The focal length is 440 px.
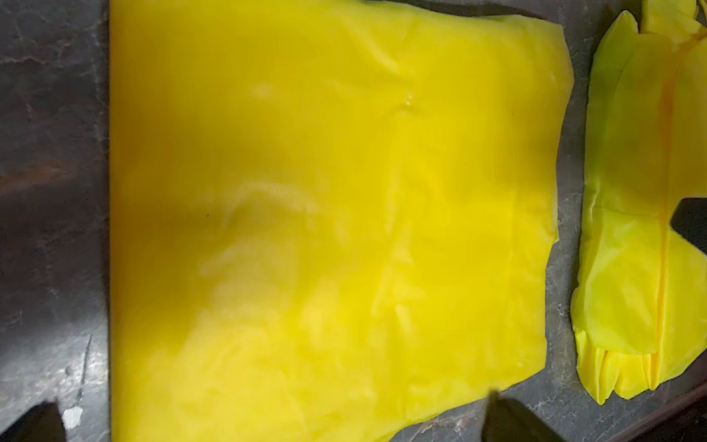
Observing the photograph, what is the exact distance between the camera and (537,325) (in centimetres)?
28.0

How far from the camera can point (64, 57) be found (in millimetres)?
120

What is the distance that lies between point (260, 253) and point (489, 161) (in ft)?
0.421

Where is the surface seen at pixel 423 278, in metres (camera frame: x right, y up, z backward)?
(0.030, -0.023, -0.213)

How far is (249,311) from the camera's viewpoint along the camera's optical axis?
0.161m

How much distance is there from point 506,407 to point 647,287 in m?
0.272

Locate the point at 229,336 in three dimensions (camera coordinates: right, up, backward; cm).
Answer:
(-4.6, -3.9, -15.8)

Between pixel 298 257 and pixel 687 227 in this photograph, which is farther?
pixel 687 227

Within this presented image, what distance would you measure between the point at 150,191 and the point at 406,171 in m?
0.108

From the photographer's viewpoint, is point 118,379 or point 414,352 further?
point 414,352

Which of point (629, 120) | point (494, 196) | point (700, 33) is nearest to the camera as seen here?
point (494, 196)

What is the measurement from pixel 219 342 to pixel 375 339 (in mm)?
72

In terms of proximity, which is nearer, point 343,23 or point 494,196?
point 343,23

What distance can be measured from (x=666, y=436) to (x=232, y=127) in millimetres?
416

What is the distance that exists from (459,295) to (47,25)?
0.664 feet

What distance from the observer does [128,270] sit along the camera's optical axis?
13.7 cm

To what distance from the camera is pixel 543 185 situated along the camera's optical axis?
0.266 metres

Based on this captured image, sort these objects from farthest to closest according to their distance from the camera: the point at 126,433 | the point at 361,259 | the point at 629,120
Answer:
the point at 629,120
the point at 361,259
the point at 126,433

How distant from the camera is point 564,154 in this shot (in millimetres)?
297

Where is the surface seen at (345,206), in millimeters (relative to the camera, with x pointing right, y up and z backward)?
(-5, 6, -180)

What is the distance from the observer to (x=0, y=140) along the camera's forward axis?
4.43 inches

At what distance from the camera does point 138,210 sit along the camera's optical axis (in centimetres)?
13.5

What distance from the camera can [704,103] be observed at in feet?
1.174
